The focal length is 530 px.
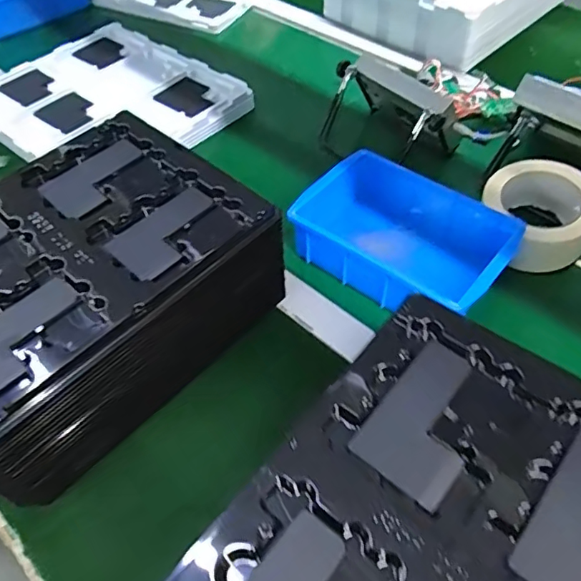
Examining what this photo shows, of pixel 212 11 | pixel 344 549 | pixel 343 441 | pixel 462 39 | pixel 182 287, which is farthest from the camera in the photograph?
pixel 212 11

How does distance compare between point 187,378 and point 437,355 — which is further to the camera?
point 187,378

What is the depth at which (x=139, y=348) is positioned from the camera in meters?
0.405

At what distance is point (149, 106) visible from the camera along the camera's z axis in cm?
72.7

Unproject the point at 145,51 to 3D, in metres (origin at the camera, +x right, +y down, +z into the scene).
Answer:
(-0.220, -0.363, 0.801)

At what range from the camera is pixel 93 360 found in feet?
1.221

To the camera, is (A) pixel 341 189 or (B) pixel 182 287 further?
(A) pixel 341 189

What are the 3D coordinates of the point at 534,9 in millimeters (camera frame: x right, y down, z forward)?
(388, -447, 839)

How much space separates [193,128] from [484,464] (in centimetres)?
56.0

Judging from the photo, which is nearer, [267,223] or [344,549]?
[344,549]

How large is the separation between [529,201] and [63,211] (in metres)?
0.491

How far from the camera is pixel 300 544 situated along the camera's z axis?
0.926 feet

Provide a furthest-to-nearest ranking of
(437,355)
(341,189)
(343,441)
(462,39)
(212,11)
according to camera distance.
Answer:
(212,11)
(462,39)
(341,189)
(437,355)
(343,441)

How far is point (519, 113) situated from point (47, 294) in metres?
0.552

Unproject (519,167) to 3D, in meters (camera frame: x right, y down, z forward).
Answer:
(0.245, -0.132, 0.563)

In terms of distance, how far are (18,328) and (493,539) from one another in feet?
1.104

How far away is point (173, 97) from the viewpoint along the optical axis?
756 millimetres

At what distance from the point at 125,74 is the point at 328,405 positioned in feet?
2.153

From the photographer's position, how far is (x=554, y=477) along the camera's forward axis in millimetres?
297

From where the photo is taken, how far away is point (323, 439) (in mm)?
314

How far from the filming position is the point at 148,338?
1.328 feet

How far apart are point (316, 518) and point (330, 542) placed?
0.55 inches

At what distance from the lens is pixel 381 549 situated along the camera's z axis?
27.7 centimetres
